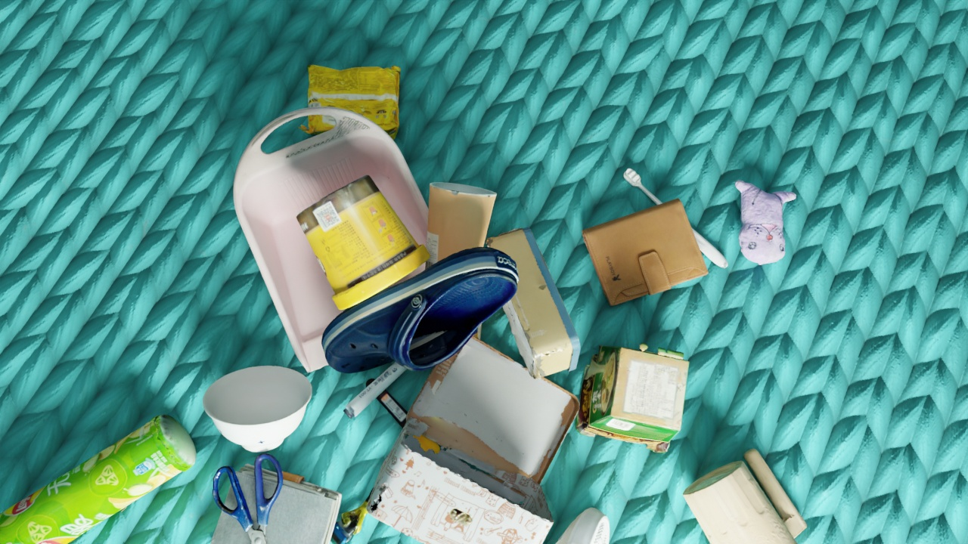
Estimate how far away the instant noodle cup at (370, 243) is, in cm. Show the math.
Edge pixels: (333, 192), (387, 287)
Physical span across the view ≈ 12.2 cm
Span in the image = √((387 - 333)² + (287 - 192)²) = 109 px
Focal length ≈ 690 px
Distance from the camera = focal length · physical span / span in the image = 690 · 12.2 / 109 = 77.2 cm
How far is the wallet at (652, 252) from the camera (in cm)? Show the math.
Edge pixels: (594, 269), (695, 235)
Physical span across the view ≈ 13.3 cm
Span in the image = √((695 - 594)² + (269 - 235)²) = 107 px
Distance from the camera = focal length · physical span / span in the image = 690 · 13.3 / 107 = 85.8 cm
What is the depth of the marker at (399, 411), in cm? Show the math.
Edge pixels: (367, 380), (436, 453)
Physical span across the view ≈ 12.1 cm
Span in the image = √((436 - 367)² + (453 - 380)²) = 100 px
Distance from the camera = focal length · physical span / span in the image = 690 · 12.1 / 100 = 83.5 cm
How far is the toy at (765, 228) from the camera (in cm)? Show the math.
Edge pixels: (758, 187), (758, 264)
Physical span across the view ≈ 9.9 cm
Span in the image = 264 - 187 = 77 px
Distance from the camera = focal length · physical span / span in the image = 690 · 9.9 / 77 = 88.7 cm
